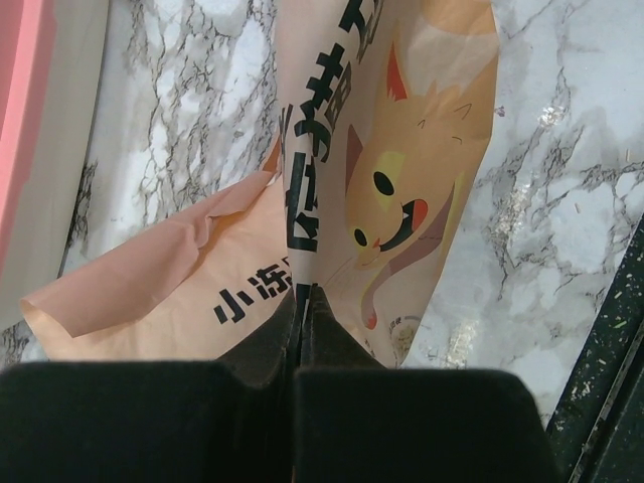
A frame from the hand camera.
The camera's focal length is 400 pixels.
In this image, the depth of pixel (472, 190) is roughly 266 millimeters.
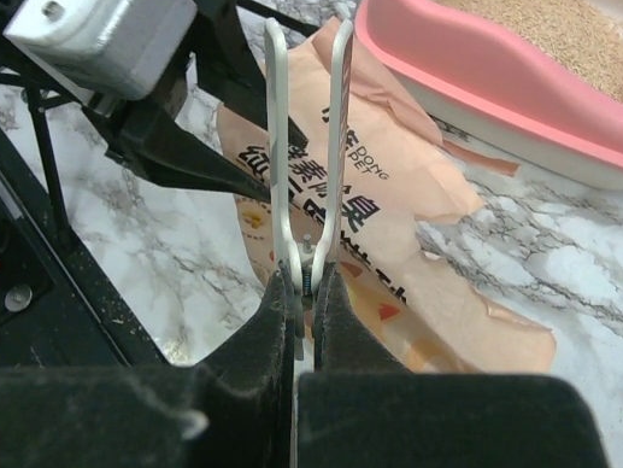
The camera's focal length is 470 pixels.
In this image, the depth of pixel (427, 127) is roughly 323 millimeters.
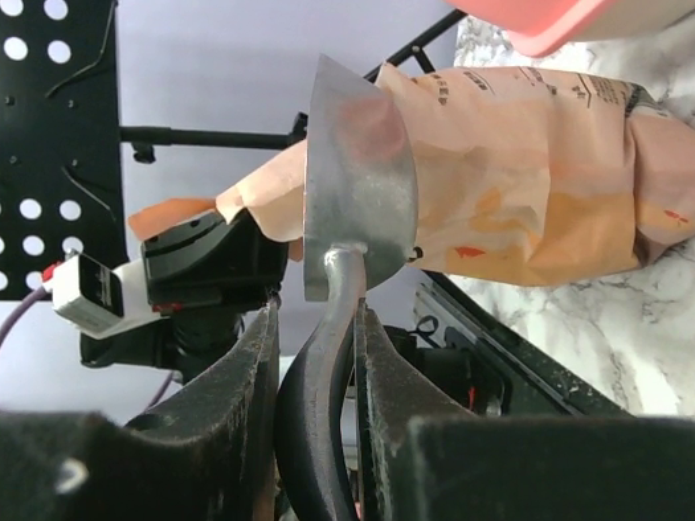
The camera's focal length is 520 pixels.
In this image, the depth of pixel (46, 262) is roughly 592 millimeters.
